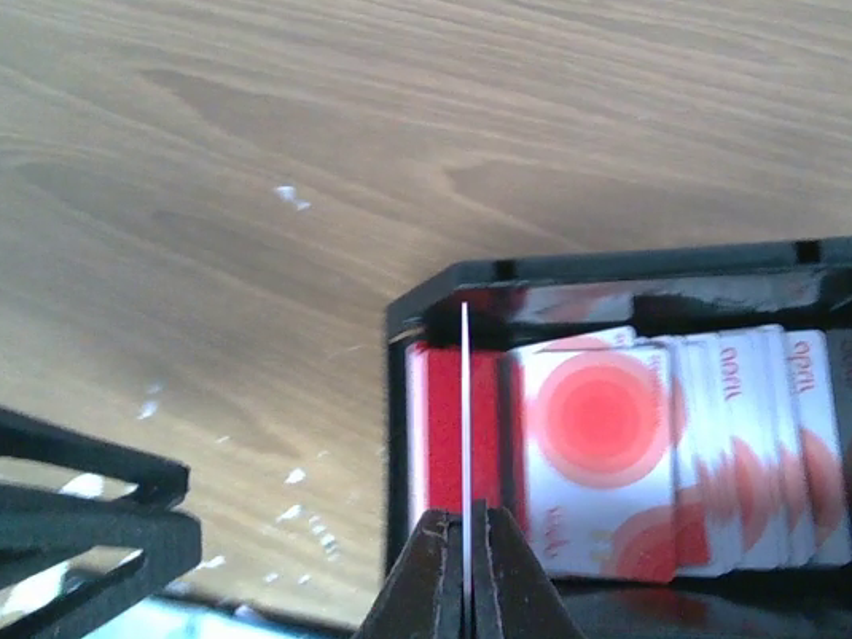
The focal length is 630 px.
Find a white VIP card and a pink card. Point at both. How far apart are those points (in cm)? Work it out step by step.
White VIP card: pixel (806, 346), depth ≈ 23.4 cm
Pink card: pixel (597, 462), depth ≈ 24.0 cm
Gap across the image ≈ 9.0 cm
Depth gap = 24.0 - 23.4 = 0.6 cm
Distance = √(gap across the image² + depth gap²) = √(9.0² + 0.6²) = 9.0 cm
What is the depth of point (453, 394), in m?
0.227
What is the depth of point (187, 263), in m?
0.312
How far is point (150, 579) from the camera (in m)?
0.173
